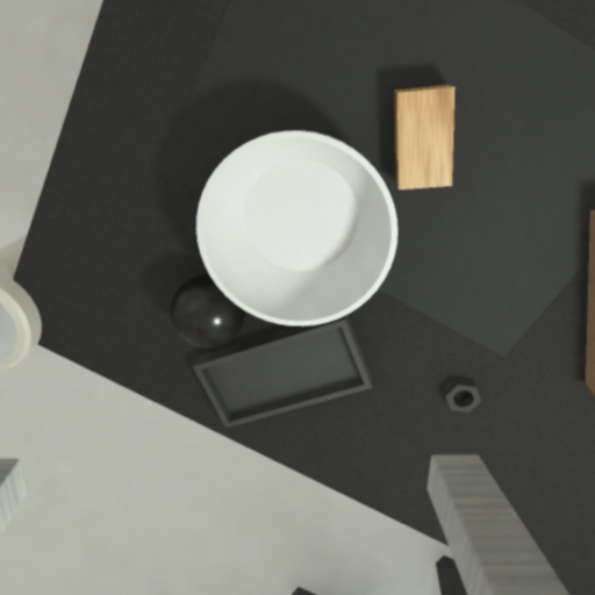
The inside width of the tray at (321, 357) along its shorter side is 2.3 in.
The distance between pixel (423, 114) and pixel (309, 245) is 4.8 in.
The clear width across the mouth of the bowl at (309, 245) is 5.0 in.
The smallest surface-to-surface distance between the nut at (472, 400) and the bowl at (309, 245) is 5.0 in.
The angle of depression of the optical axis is 65°.
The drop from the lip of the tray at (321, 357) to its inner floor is 0.5 in.
